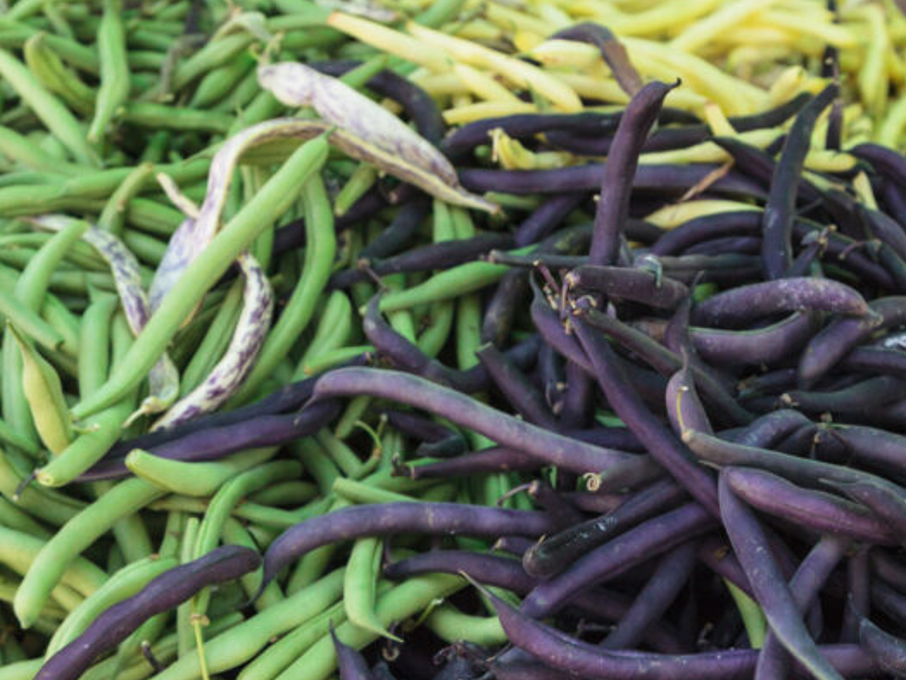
Operator: How far from the camera would you say the curved purple bean at [466, 416] is?
Robot: 27.2 in
Operator: Is distance camera to point [877, 327] smaller than 10 in? Reply YES or NO.
Robot: NO
Operator: Check whether the distance from the camera to the dark purple bean pod at [644, 661] is below 40 in. Reply YES or NO.
Robot: YES
Operator: At what distance from the camera does point [654, 587] appear?
Robot: 25.8 in
Operator: Guess how far point [592, 66] is from the lens.
Robot: 33.4 in
Operator: How far does point [239, 87] lie from the point of view of this shot?
Robot: 33.3 in
